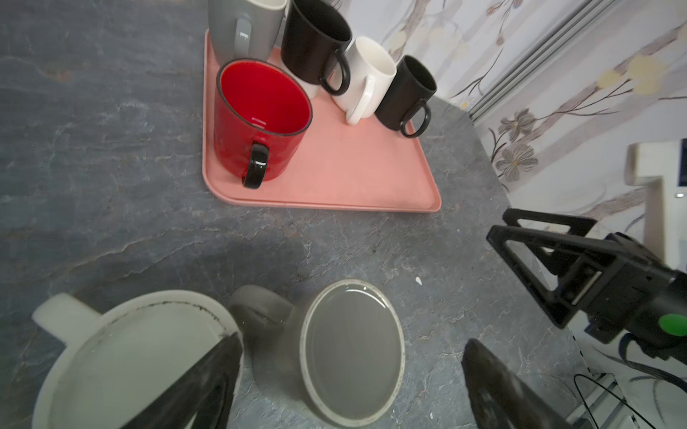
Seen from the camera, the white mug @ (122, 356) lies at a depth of 11.6 cm.
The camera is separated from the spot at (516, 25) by 61.6 cm.
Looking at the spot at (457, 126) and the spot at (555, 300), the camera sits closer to the spot at (555, 300).
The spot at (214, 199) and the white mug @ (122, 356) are 15.8 cm apart.
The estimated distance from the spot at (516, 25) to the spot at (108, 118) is 84.5 cm.
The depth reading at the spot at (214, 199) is 25.0 cm.
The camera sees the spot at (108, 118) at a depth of 23.0 cm.
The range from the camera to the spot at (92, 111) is 22.6 cm.
